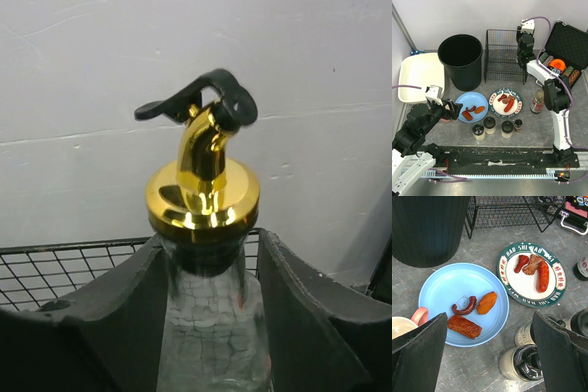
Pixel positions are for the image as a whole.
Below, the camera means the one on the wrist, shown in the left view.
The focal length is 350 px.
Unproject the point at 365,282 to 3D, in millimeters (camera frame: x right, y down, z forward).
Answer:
(216, 111, 434)

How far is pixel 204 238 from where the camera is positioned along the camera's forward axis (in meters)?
0.11

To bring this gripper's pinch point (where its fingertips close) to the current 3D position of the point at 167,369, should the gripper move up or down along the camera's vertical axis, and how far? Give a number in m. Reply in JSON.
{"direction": "down", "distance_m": 0.054}

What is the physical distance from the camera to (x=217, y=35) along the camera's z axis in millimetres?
218

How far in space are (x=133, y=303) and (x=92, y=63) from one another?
18.3 centimetres

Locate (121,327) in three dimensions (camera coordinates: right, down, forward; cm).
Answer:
(-1.4, 2.5, 6.9)

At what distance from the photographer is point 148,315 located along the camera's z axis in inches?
3.60

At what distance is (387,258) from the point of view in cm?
33.5

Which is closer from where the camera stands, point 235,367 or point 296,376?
point 296,376

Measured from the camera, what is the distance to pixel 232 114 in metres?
0.09

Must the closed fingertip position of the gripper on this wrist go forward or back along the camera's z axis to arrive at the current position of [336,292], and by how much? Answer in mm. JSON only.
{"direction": "back", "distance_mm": 68}

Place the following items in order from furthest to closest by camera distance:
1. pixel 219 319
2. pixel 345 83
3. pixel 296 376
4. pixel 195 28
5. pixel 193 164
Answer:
pixel 345 83 → pixel 195 28 → pixel 219 319 → pixel 193 164 → pixel 296 376

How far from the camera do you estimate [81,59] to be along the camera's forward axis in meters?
0.22

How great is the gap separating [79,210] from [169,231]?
20.9cm

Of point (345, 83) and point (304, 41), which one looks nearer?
point (304, 41)

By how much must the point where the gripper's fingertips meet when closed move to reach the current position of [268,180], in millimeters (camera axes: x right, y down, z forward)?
(56, -32, 155)

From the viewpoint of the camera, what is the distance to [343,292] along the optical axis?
82mm

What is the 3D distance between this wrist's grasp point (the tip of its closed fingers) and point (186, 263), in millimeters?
28

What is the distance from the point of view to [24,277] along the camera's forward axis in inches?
12.63

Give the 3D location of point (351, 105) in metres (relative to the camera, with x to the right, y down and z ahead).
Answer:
(0.119, -0.069, 0.262)

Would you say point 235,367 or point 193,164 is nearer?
point 193,164

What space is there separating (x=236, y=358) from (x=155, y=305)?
6.8 cm

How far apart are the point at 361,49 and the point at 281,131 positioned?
0.257 ft

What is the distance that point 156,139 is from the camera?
0.26 m

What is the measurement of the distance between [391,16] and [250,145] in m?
0.13

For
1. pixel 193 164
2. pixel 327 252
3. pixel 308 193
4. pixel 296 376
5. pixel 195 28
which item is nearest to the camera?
pixel 296 376

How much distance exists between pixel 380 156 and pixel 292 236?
11.6 cm
